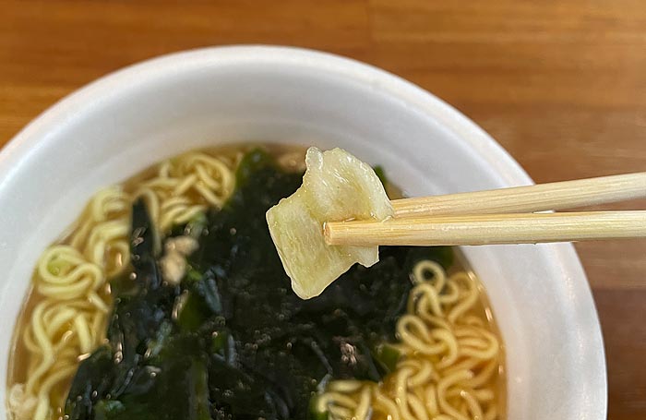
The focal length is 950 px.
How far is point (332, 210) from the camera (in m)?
0.194
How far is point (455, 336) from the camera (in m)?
0.251
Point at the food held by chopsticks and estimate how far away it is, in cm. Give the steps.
Location: (322, 205)
Edge pixels: (294, 292), (353, 157)
Span in pixels = sqrt((353 - 294)^2 + (292 - 157)^2) = 147 px
True span ≈ 3.0 cm
Distance = focal length * true span / span in pixels = 950 * 3.0 / 147 = 19.4 cm
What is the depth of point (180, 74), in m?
0.238
